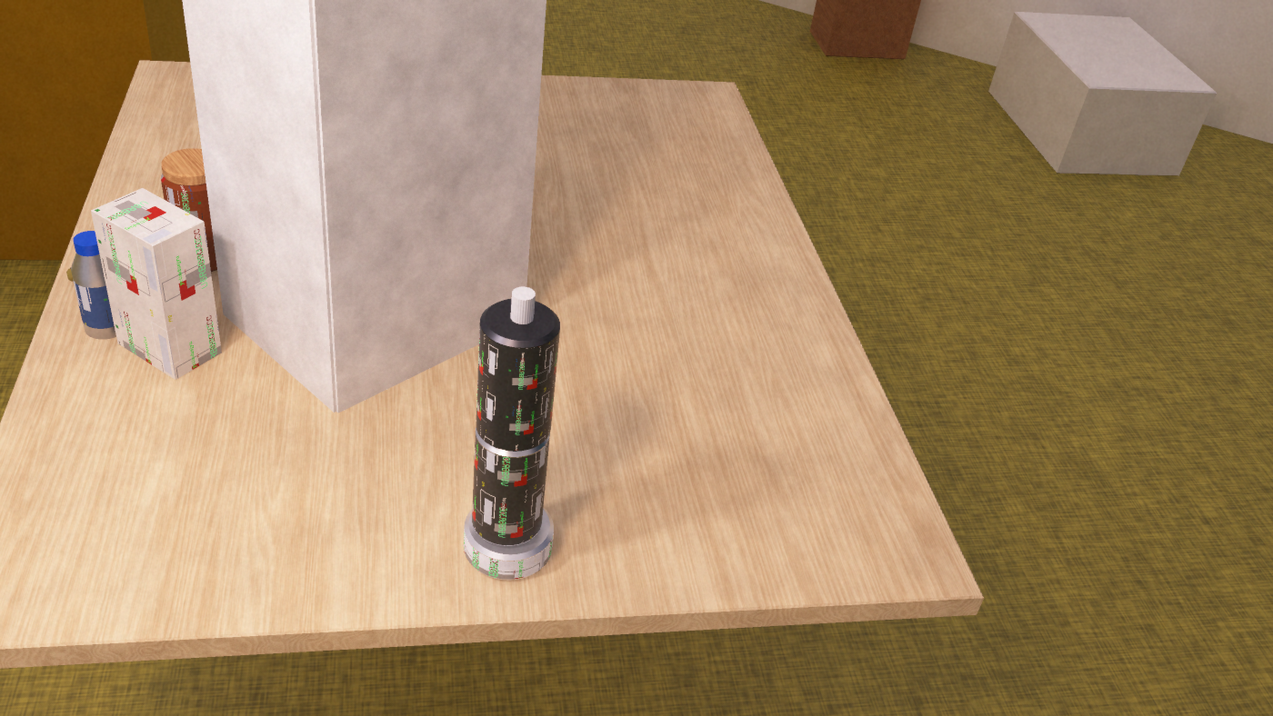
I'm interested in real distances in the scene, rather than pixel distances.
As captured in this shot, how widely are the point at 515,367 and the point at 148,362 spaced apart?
21.56 inches

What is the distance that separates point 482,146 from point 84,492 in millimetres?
516

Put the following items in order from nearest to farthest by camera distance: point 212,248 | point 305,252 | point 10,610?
point 10,610 < point 305,252 < point 212,248

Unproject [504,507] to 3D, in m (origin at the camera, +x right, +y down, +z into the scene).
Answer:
(-0.119, 0.135, 1.057)

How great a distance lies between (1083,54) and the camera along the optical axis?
3.35 meters

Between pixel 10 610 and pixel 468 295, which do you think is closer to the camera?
pixel 10 610

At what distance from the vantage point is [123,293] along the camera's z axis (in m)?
1.24

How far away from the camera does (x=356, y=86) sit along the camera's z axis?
1.05 m

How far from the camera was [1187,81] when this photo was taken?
3276 mm

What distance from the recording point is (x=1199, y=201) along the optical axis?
3.30 m

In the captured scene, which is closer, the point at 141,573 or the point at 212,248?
the point at 141,573

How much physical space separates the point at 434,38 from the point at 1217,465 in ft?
6.46

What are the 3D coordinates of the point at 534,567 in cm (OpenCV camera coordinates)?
(-9.6, 19.7, 110.6)

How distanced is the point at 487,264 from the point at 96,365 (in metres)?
0.44

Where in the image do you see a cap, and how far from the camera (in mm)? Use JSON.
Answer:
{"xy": [523, 305], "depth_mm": 947}

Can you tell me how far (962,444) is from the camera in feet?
7.75

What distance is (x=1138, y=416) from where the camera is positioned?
249.9cm

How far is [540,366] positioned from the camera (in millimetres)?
962
